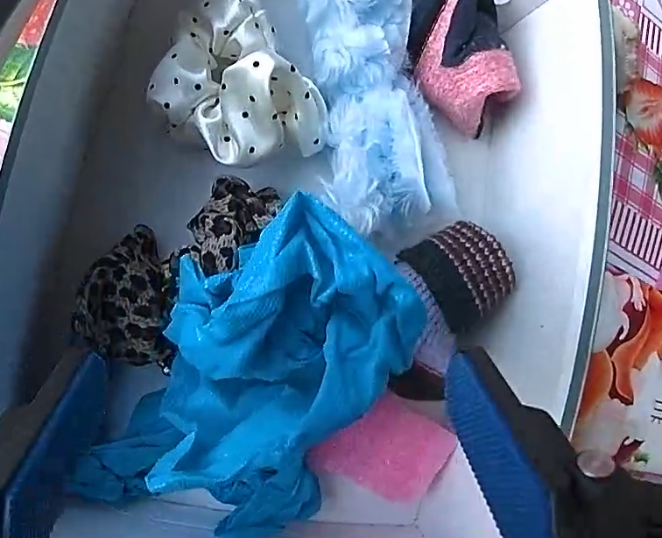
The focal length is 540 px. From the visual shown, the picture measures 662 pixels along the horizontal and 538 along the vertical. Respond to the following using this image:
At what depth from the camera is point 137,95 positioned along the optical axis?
8.94 inches

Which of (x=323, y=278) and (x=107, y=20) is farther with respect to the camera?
(x=107, y=20)

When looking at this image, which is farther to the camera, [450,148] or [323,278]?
[450,148]

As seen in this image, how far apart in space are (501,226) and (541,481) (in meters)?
0.194

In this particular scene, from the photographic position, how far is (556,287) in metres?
0.202

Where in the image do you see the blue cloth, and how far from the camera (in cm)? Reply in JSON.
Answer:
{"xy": [289, 328], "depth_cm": 15.8}

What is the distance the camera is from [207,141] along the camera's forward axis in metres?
0.199

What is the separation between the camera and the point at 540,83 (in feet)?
0.765

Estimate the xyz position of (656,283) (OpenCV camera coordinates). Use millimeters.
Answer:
(216, 15, 310)

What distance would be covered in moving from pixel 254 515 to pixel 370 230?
0.429ft

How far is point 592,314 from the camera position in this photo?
17.9 centimetres

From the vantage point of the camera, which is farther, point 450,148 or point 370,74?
point 450,148

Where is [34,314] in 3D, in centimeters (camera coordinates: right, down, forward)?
(-11.3, 2.0, 18.4)

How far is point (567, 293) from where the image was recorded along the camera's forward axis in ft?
0.635

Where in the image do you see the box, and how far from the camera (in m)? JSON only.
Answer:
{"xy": [552, 196], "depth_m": 0.216}

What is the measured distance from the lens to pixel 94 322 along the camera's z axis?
0.606 ft

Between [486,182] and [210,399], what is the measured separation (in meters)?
0.183

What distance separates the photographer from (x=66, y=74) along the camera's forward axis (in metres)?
0.158

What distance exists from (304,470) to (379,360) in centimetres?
9.6
